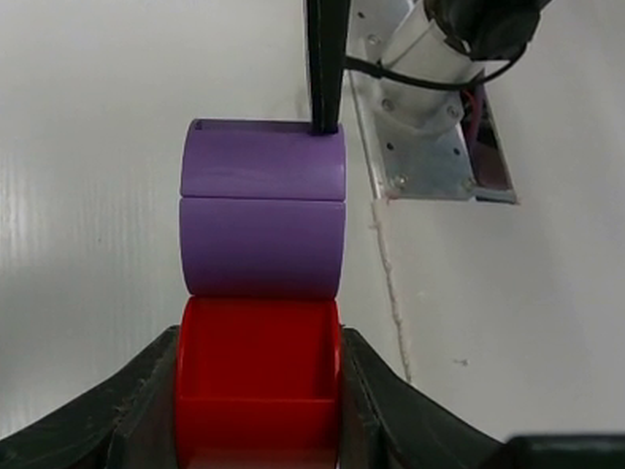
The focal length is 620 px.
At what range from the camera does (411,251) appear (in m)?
0.440

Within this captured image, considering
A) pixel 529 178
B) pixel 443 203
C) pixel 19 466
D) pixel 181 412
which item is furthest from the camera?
pixel 529 178

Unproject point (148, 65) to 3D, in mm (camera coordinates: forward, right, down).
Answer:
(418, -110, -113)

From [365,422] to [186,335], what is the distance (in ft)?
0.171

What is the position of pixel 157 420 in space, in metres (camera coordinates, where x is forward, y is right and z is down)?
(0.103, -0.026, 0.032)

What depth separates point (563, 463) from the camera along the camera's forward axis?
0.033 m

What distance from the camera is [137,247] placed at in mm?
365

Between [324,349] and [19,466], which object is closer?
[19,466]

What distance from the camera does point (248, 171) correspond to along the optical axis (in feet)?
0.397

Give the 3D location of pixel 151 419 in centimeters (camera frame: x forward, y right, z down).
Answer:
(9.9, -2.6, 3.0)

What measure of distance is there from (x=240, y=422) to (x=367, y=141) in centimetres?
36.8

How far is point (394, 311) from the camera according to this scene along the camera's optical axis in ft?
1.370

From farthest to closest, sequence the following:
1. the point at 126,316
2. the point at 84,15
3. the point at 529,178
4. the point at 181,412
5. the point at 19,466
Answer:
the point at 529,178 > the point at 84,15 > the point at 126,316 > the point at 181,412 > the point at 19,466

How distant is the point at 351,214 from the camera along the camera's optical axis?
43.7 centimetres

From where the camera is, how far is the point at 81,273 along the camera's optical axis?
0.346 meters

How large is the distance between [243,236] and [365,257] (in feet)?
1.017

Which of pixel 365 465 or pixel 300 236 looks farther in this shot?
pixel 300 236

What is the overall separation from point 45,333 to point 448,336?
0.840 feet

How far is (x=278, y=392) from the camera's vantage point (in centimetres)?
12.3

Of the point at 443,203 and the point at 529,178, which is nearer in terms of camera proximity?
the point at 443,203

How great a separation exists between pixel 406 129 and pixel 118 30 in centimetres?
21.9

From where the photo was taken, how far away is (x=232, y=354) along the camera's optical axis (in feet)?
0.413

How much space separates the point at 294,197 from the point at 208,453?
0.053 m
